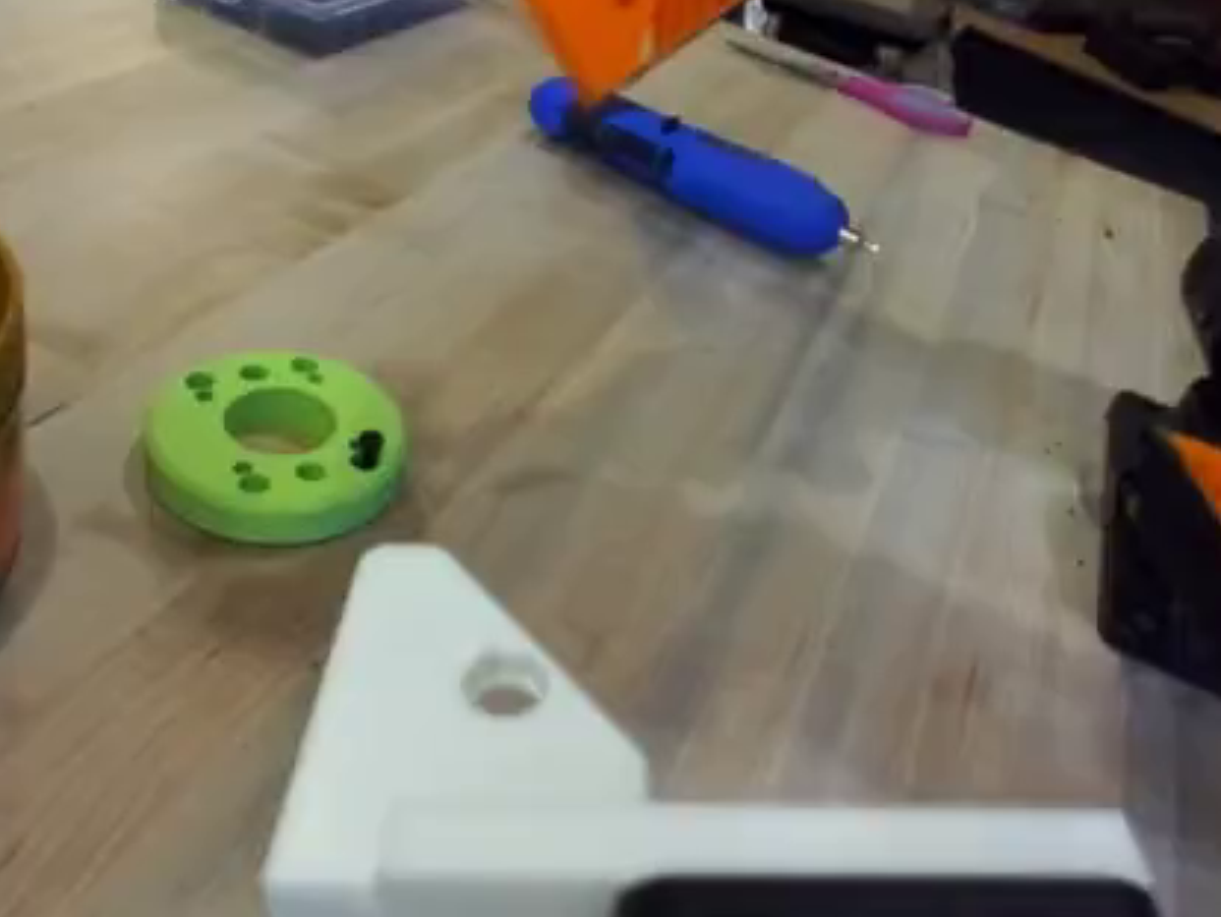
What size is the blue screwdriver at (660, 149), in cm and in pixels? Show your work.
Real span ≈ 21.1 cm
Endpoints: (533, 88), (843, 238)
Apparent span = √((843 - 533)² + (238 - 88)²) = 344 px
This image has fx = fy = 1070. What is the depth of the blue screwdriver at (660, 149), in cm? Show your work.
Depth = focal length × real span / apparent span = 1070 × 21.1 / 344 = 65.6 cm
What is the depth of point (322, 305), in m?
0.475
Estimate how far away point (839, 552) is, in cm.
43.1
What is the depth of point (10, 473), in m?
0.285
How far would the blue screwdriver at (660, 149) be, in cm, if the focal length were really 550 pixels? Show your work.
Depth = focal length × real span / apparent span = 550 × 21.1 / 344 = 33.7 cm
